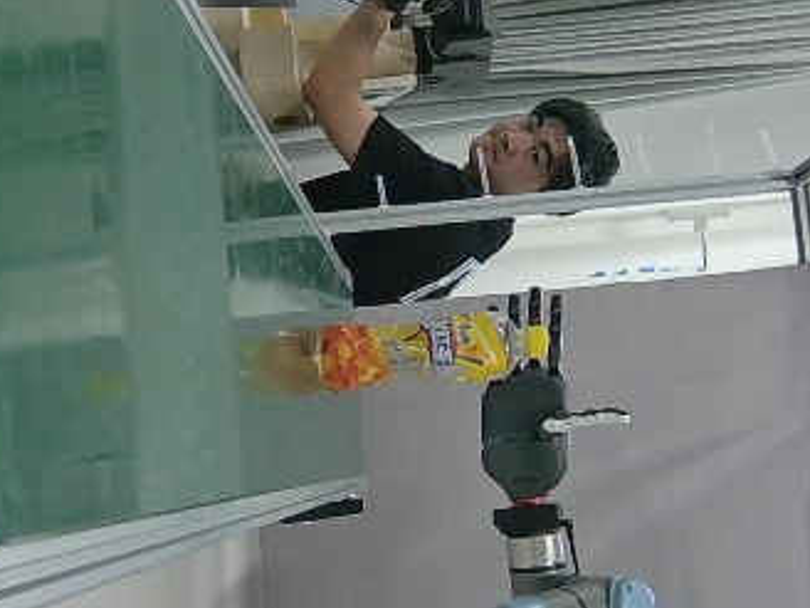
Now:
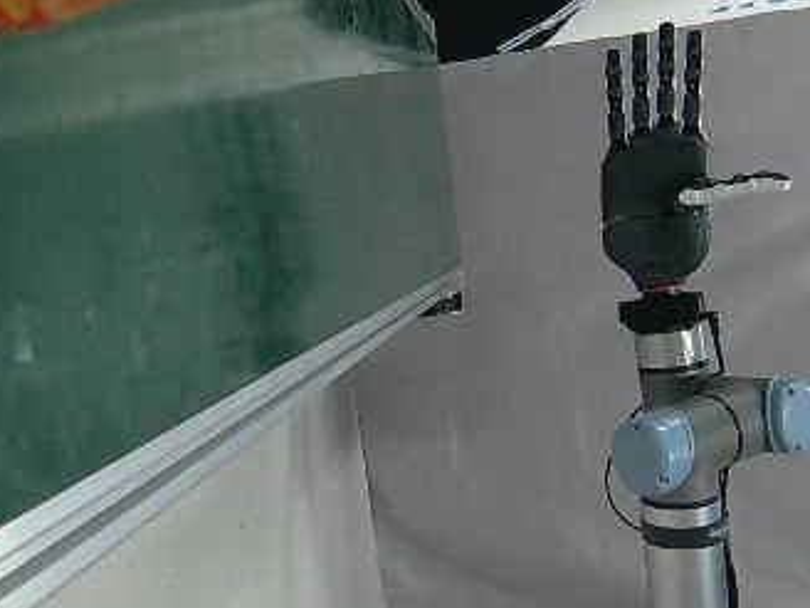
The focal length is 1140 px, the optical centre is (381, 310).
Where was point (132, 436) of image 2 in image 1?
[194, 499]
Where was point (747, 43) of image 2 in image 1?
[603, 306]
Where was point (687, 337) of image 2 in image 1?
[549, 541]
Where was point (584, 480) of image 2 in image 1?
out of view
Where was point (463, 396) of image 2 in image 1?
[359, 597]
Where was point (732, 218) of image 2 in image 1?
[592, 449]
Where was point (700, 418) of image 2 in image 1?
[556, 606]
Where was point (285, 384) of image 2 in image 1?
[254, 509]
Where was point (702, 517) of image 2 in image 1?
out of view
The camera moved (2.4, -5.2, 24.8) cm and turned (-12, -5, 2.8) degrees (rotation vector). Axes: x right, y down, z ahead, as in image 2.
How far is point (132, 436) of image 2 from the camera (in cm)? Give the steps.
In image 1: (194, 499)
Lens distortion: small
Without the rotation = (194, 499) rotated by (12, 5, -2.8) degrees = (300, 264)
Disparity in y = 264 − 436 = -172 px
Pixels from centre = 264 − 310 = -46 px
Depth = (focal length × move down − pixels from centre × move ahead) ÷ disparity = (1140 × (-5.2) − (-46) × 24.8) ÷ (-172) = (-5928 − (-1140.8)) ÷ (-172) = -4787.2 ÷ (-172) = 27.8 cm
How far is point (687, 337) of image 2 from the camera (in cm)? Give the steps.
In image 1: (549, 541)
Lens distortion: small
Without the rotation = (549, 541) rotated by (12, 5, -2.8) degrees = (654, 290)
Disparity in y = 290 − 337 = -47 px
Pixels from centre = 290 − 310 = -20 px
Depth = (focal length × move down − pixels from centre × move ahead) ÷ disparity = (1140 × (-5.2) − (-20) × 24.8) ÷ (-47) = (-5928 − (-496)) ÷ (-47) = -5432 ÷ (-47) = 115.6 cm
